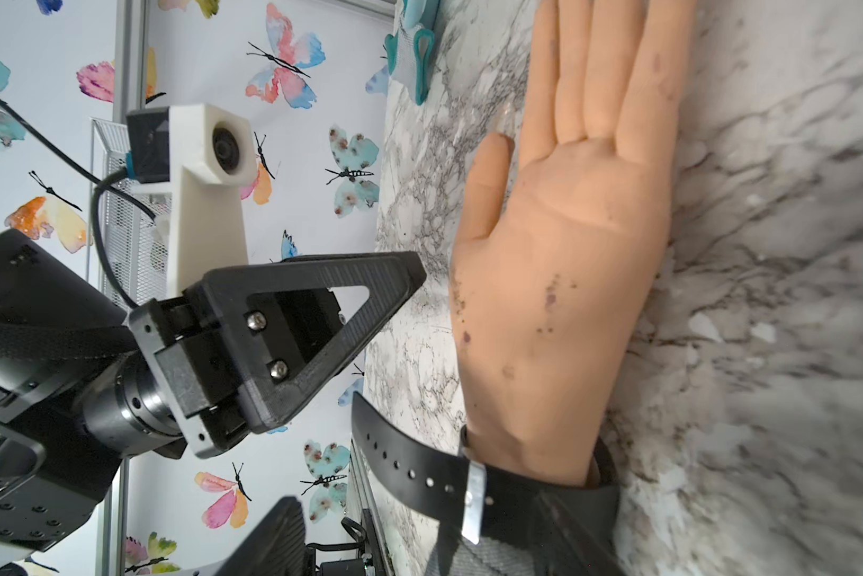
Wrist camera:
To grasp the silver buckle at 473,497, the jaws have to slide right.
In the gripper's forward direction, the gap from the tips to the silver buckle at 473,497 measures 1.1 centimetres.
